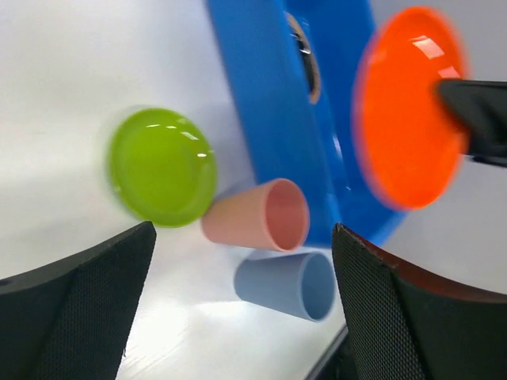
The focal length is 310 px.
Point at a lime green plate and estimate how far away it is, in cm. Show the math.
Position in the image: (162, 165)
Endpoints: (120, 125), (205, 210)
Size in pixels = sqrt((205 - 120)^2 + (210 - 125)^2) = 120 px
True size: about 14.8 cm
Distance = focal length * true size / size in pixels = 310 * 14.8 / 120 = 38.2 cm
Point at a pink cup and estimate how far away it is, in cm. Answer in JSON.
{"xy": [240, 218], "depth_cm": 36.7}
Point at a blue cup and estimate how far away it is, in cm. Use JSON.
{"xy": [295, 285], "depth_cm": 37.0}
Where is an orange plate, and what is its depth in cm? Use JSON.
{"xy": [410, 142], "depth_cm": 25.5}
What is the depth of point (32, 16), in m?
0.312
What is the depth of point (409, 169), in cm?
25.3
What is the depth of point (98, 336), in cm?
9.6
